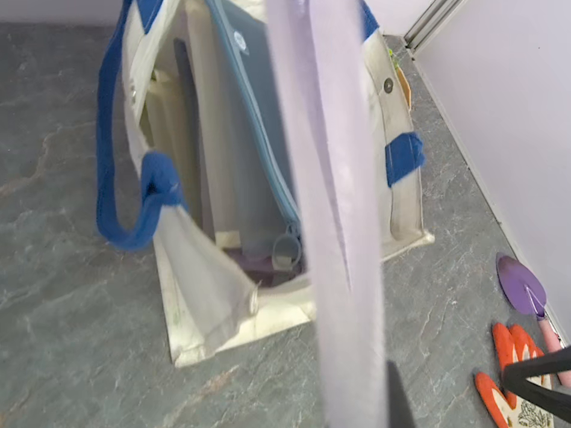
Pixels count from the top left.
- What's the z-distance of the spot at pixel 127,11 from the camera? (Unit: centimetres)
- 29.8 centimetres
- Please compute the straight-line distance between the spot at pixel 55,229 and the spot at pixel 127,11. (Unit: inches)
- 8.7 inches
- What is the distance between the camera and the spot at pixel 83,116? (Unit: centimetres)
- 47.7 centimetres
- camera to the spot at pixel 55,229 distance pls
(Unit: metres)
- 0.431 metres
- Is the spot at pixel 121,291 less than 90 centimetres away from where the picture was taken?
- Yes
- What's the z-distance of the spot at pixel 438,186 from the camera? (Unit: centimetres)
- 65.7 centimetres
